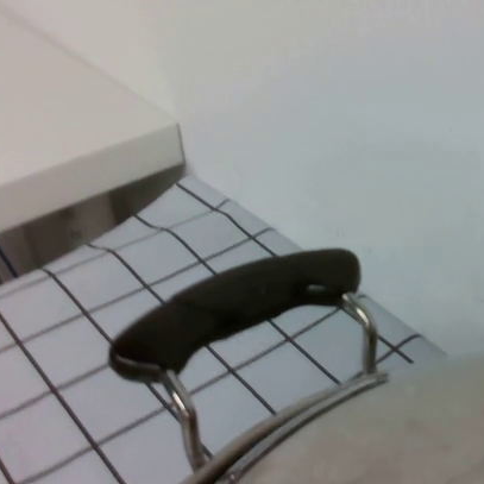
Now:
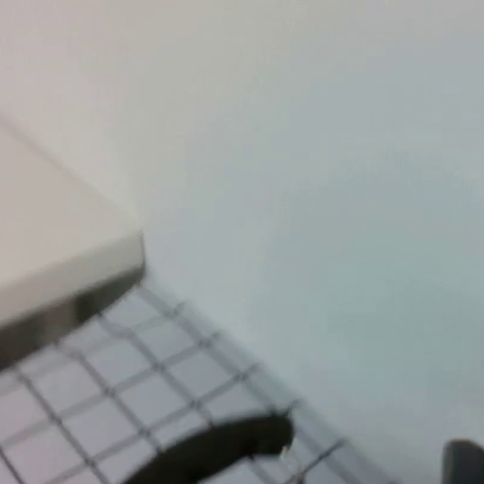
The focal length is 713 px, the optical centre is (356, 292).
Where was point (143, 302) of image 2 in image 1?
[183, 200]
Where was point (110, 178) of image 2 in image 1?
[142, 59]
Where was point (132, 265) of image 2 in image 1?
[170, 164]
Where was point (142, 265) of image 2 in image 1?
[181, 165]
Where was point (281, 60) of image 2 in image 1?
out of view
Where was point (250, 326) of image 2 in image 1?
[303, 216]
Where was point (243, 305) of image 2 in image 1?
[294, 190]
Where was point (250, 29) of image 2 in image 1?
out of view
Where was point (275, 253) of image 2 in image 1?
[330, 116]
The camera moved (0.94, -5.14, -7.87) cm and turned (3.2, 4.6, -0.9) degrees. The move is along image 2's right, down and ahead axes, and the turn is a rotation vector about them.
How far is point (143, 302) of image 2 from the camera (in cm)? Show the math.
Match in image 1: (183, 200)
Lens distortion: small
Without the rotation = (183, 200) rotated by (-3.2, -4.6, 0.9) degrees = (123, 235)
Disparity in y = 235 − 302 = -67 px
Pixels from centre = 235 − 292 = -57 px
Depth = (focal length × move down − pixels from centre × move ahead) / disparity = (713 × (-5.14) − (-57) × (-7.87)) / (-67) = (-3664.82 − 448.59) / (-67) = -4113.41 / (-67) = 61.4 cm
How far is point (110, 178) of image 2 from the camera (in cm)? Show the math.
Match in image 1: (142, 59)
Lens distortion: small
Without the rotation = (142, 59) rotated by (-3.2, -4.6, 0.9) degrees = (86, 93)
Disparity in y = 93 − 178 = -85 px
Pixels from centre = 93 − 292 = -199 px
Depth = (focal length × move down − pixels from centre × move ahead) / disparity = (713 × (-5.14) − (-199) × (-7.87)) / (-85) = (-3664.82 − 1566.13) / (-85) = -5230.95 / (-85) = 61.5 cm
